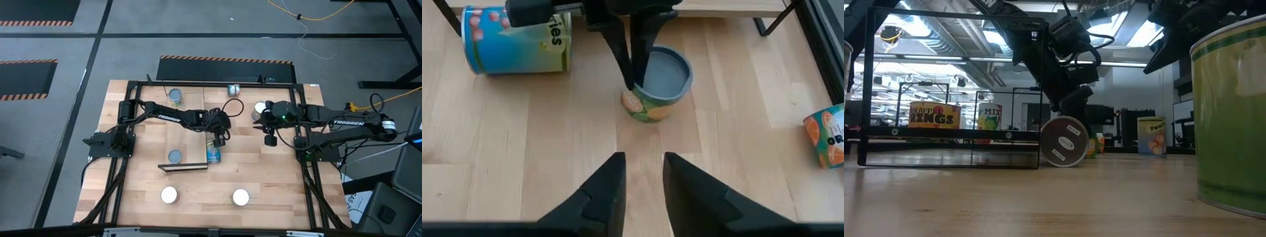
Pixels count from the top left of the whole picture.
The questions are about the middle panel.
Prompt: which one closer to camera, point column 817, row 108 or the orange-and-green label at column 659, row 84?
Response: orange-and-green label at column 659, row 84

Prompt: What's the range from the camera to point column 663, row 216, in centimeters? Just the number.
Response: 27.5

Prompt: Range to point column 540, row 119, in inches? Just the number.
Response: 11.5

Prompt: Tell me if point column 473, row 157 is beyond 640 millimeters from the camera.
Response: no

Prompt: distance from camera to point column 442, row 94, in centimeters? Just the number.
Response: 28.4

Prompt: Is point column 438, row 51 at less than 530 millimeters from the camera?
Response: yes

